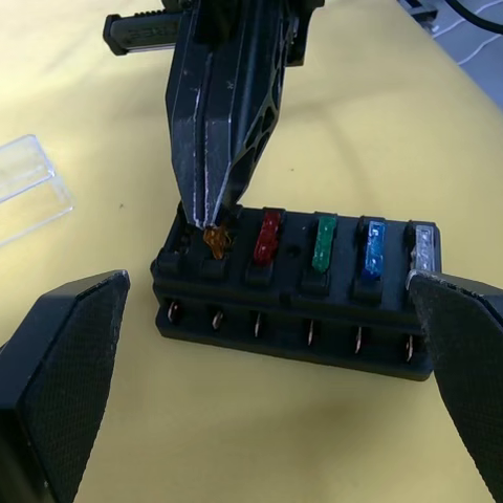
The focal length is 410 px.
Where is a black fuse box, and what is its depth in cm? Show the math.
Pixel: (336, 316)
Edge pixels: (287, 358), (300, 212)
Apparent size = sqrt((300 - 287)^2 + (358 - 212)^2) = 147 px
Physical size ≈ 4.8 cm
Distance from the camera = focal length * physical size / apparent size = 410 * 4.8 / 147 = 13.4 cm
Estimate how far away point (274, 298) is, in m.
0.125
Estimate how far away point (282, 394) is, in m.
0.137
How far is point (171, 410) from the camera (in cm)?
13.6
